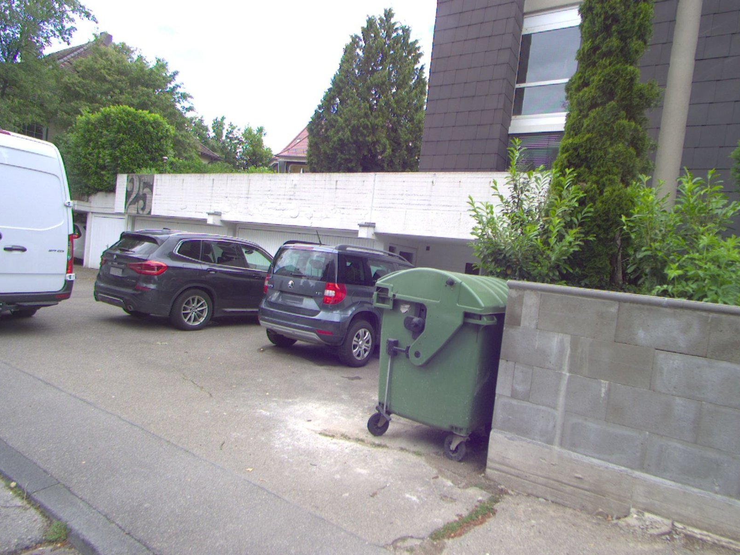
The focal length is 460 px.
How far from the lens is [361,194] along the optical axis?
35.2ft

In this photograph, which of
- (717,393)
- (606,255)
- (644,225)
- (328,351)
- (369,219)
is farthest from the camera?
(369,219)

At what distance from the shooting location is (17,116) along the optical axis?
68.1 ft

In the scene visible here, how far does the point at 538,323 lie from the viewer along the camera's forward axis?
315 cm

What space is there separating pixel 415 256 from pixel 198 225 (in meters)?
7.31

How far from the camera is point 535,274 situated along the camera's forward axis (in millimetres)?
4561

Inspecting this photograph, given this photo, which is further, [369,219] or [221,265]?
[369,219]

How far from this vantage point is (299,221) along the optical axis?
38.7ft

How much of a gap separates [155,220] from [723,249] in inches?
655

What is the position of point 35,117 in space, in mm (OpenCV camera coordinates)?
(-14692, -6755, 21093)

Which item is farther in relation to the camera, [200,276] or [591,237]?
[200,276]

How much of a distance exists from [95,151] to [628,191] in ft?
59.9

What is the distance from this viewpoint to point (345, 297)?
6251 millimetres

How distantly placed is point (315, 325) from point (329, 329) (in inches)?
8.0

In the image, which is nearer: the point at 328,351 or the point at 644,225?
the point at 644,225

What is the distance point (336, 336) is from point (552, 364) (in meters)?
3.54

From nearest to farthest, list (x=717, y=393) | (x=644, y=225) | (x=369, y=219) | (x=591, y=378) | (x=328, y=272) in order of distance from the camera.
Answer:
(x=717, y=393)
(x=591, y=378)
(x=644, y=225)
(x=328, y=272)
(x=369, y=219)

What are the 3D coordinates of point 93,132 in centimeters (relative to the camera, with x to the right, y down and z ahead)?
(-1006, -506, 1735)

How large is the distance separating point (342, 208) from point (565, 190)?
6.64m

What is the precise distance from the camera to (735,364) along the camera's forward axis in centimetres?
253

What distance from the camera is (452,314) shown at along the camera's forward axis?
11.1 ft

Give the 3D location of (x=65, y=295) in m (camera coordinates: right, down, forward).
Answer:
(-4.39, 0.26, 6.83)

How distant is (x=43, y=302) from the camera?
258 inches
